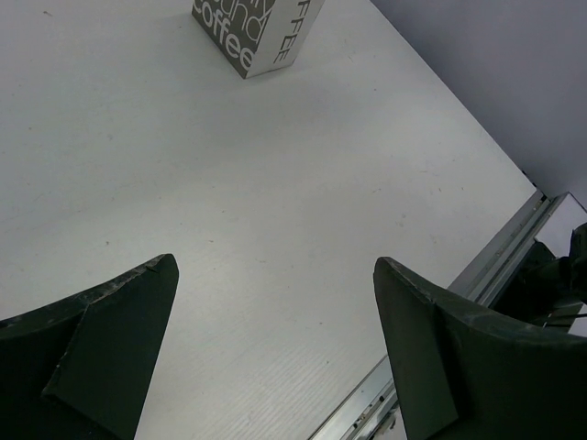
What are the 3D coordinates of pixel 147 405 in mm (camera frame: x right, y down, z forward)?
(-110, 143, 280)

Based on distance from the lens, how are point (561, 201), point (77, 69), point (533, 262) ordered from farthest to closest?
point (561, 201), point (533, 262), point (77, 69)

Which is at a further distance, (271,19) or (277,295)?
(271,19)

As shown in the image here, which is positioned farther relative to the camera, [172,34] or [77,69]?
[172,34]

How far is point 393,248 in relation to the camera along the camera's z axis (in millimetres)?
451

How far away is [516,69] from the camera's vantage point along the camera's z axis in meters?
0.645

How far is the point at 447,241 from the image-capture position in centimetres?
49.5

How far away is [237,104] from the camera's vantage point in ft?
1.500

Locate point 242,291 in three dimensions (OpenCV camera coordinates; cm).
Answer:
(-4.3, 6.6, 35.2)

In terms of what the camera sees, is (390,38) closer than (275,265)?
No

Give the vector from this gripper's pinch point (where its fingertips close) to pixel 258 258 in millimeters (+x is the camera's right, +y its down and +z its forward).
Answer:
(-24, 20, 224)

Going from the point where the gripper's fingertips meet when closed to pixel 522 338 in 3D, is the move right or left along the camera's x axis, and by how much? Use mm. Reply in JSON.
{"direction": "right", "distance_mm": 47}

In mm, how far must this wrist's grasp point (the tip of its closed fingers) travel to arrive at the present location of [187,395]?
206

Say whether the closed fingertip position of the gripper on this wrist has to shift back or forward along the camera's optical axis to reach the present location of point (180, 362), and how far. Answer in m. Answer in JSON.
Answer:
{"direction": "forward", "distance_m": 0.154}

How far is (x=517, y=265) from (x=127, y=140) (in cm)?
54.5

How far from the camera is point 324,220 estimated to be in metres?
0.429

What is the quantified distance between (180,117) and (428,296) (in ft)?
1.254

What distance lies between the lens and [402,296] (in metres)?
0.114

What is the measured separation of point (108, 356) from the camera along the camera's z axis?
95 millimetres

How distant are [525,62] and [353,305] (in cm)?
56.6

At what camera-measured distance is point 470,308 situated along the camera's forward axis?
0.295ft

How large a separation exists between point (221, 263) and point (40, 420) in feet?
0.931

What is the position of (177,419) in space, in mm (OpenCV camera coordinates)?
(-87, 156, 284)

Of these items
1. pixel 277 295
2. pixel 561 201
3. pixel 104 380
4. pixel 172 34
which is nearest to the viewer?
pixel 104 380

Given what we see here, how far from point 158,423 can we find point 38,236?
184 millimetres

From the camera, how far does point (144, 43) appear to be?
0.442 m

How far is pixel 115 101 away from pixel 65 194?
12.5 cm
